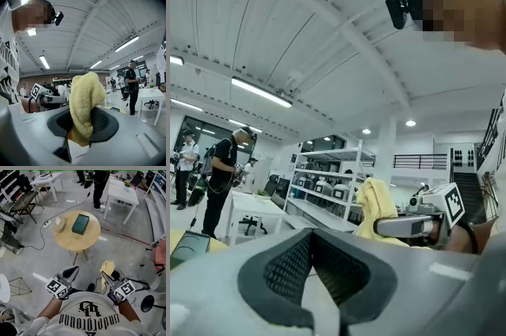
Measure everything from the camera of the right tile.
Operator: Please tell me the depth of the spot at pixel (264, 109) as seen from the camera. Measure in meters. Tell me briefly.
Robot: The spot at pixel (264, 109) appears at a camera distance of 3.309 meters.
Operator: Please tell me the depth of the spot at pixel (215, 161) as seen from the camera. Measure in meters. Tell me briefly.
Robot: The spot at pixel (215, 161) appears at a camera distance of 1.127 meters.
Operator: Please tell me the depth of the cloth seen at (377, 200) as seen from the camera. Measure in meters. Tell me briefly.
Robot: The cloth seen at (377, 200) appears at a camera distance of 0.205 meters.
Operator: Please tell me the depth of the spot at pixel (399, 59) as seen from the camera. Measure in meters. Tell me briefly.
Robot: The spot at pixel (399, 59) appears at a camera distance of 1.438 meters.
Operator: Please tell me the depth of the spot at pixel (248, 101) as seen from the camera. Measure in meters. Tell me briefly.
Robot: The spot at pixel (248, 101) appears at a camera distance of 2.901 meters.
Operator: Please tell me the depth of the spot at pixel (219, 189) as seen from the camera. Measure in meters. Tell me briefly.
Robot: The spot at pixel (219, 189) appears at a camera distance of 1.191 meters.
